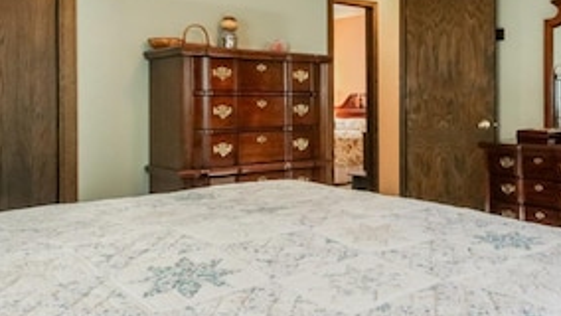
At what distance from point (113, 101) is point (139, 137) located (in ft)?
0.80

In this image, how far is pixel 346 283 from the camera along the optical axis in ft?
3.84

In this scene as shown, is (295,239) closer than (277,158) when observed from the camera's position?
Yes

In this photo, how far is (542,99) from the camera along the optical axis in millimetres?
3860

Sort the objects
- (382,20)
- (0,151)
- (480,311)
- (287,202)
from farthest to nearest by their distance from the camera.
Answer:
1. (382,20)
2. (0,151)
3. (287,202)
4. (480,311)

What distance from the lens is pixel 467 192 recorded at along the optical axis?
14.2 ft

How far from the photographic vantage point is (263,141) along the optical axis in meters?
3.43

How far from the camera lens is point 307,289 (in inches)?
45.2

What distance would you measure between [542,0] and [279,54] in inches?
76.9

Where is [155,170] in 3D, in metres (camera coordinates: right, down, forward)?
(-0.67, 0.06, 3.52)

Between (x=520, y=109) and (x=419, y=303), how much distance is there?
11.2 feet

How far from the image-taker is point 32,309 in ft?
3.73

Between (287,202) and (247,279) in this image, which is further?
(287,202)

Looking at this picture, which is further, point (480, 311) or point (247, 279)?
point (247, 279)

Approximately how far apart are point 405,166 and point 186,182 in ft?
7.08

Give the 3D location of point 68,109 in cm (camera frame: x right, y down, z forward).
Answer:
(-107, -27, 336)

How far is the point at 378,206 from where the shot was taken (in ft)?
6.35

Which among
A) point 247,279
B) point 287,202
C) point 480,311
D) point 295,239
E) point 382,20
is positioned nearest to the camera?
point 480,311

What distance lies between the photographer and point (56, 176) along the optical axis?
3.39 m

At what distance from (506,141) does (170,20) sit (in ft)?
8.03

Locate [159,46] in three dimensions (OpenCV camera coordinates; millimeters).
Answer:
(-646, -629, 3411)

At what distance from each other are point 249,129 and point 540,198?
70.5 inches

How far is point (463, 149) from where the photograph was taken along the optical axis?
4.35 metres
